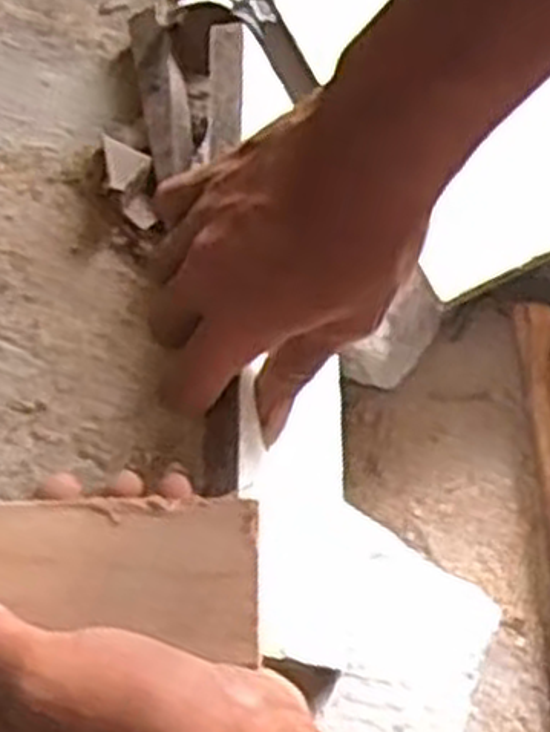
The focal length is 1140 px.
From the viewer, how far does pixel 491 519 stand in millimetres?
612

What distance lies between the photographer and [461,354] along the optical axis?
0.637m

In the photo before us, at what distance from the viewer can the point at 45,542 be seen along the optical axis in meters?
0.391

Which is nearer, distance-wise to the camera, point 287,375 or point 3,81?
point 287,375

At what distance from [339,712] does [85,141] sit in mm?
362

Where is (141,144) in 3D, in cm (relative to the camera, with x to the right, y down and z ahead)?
(-8.0, -13.2, 67.4)

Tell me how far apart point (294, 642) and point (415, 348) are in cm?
17.2

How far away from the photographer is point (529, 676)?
1.931ft

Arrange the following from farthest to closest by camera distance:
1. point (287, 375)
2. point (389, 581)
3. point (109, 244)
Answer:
1. point (109, 244)
2. point (389, 581)
3. point (287, 375)

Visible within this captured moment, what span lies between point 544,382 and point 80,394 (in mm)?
255

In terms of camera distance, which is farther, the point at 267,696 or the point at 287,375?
the point at 287,375

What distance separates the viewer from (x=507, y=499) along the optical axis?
61.4 centimetres

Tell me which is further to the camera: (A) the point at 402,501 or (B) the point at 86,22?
(B) the point at 86,22

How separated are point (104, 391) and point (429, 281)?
0.648 ft

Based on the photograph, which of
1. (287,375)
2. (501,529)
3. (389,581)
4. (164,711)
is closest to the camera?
(164,711)

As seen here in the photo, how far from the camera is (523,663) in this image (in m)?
0.591

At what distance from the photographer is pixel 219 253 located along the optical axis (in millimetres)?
398

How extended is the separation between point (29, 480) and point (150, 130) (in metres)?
0.212

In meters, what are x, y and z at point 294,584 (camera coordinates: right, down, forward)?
(0.010, 0.099, 0.541)

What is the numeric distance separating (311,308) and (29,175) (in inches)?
13.73

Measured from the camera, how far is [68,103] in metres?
0.699

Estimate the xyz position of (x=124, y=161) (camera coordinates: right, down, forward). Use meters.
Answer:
(-0.088, -0.119, 0.657)

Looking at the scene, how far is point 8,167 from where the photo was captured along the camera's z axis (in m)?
0.690
